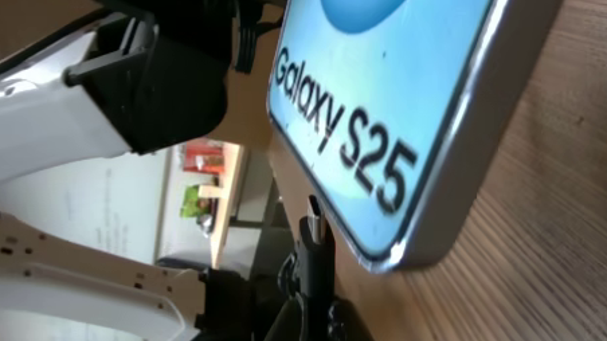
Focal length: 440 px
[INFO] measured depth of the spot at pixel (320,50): 7.8 cm.
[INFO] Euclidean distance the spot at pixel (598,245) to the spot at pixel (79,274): 36.6 cm.
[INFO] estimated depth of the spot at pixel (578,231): 21.5 cm.
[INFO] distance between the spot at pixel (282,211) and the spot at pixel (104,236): 99.1 cm.
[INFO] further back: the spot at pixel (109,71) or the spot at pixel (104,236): The spot at pixel (104,236).
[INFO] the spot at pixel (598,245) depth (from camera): 20.4 cm.
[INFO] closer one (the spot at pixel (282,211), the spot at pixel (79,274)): The spot at pixel (79,274).
